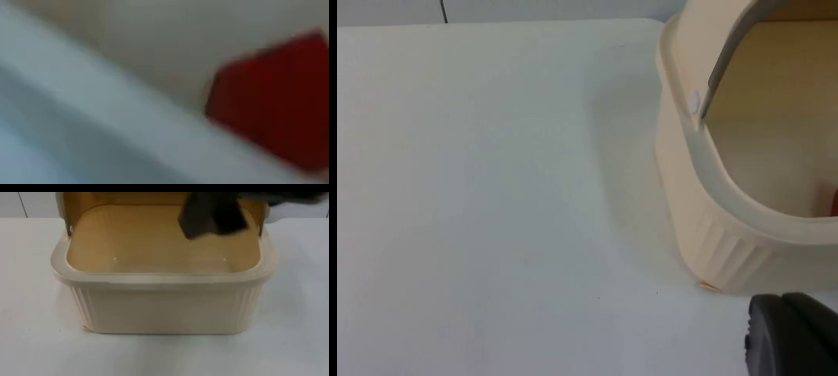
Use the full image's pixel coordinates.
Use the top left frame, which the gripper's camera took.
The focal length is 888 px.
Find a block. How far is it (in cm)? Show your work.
Pixel: (290, 98)
Endpoints: (251, 54), (327, 169)
Apparent size = sqrt((327 - 251)^2 + (169 - 54)^2) = 138 px
True size: about 5.9 cm
Depth = focal length * true size / apparent size = 888 * 5.9 / 138 = 38.0 cm
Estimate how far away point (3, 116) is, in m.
0.444
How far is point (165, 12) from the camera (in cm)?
46.2
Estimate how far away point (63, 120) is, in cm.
39.1
